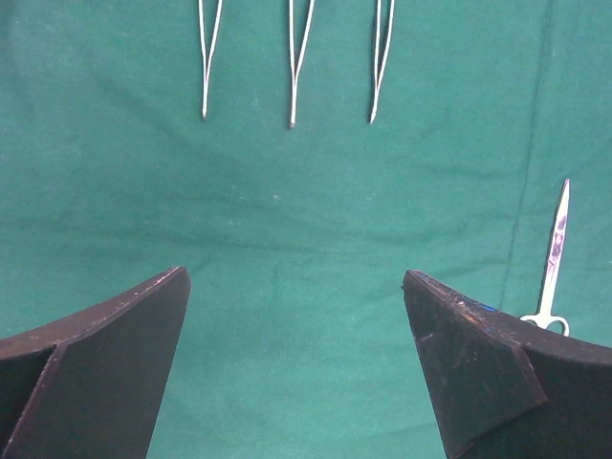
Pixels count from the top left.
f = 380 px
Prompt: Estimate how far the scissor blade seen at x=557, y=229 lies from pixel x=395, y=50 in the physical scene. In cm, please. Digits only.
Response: 18.5

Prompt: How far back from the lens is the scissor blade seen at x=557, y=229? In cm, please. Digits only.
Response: 28.6

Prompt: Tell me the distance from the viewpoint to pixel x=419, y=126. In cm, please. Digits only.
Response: 25.3

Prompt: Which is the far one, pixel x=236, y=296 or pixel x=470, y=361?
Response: pixel x=236, y=296

